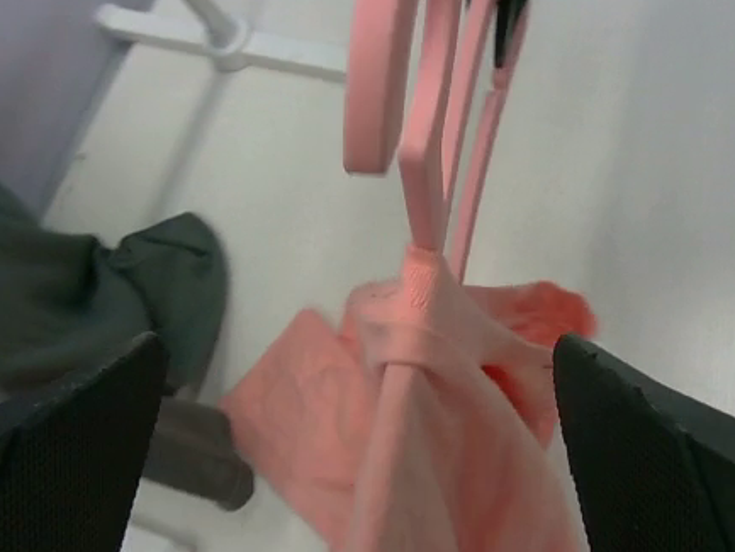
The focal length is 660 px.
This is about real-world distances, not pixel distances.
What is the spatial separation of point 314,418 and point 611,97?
15.28 inches

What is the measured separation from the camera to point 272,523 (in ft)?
1.812

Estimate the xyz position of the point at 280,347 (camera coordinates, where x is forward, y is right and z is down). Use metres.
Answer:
(0.600, -0.077, 0.064)

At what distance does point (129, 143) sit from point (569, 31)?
47.9 cm

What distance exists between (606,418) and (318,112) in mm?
602

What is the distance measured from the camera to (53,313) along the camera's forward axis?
498 mm

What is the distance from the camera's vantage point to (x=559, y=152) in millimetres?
587

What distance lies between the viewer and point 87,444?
11.1cm

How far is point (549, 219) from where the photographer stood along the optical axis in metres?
0.569

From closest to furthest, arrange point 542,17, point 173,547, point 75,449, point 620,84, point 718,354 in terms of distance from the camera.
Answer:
point 75,449 < point 718,354 < point 173,547 < point 620,84 < point 542,17

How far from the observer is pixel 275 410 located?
58.1 centimetres

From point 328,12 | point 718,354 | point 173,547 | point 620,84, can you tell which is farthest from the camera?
point 328,12

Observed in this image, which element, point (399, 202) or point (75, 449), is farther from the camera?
point (399, 202)

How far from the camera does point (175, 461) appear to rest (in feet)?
1.453

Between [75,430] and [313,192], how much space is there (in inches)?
21.70

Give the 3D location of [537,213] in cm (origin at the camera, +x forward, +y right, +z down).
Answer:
(57.4, 14.9, -5.5)

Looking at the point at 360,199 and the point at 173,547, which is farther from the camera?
the point at 360,199

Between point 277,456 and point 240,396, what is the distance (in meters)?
0.065

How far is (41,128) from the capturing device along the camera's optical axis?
2.450ft

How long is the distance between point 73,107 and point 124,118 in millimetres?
75

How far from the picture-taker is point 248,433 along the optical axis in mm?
582

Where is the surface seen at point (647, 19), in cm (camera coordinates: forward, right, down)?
(60.6, 26.3, -24.1)

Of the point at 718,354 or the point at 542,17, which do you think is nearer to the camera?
the point at 718,354
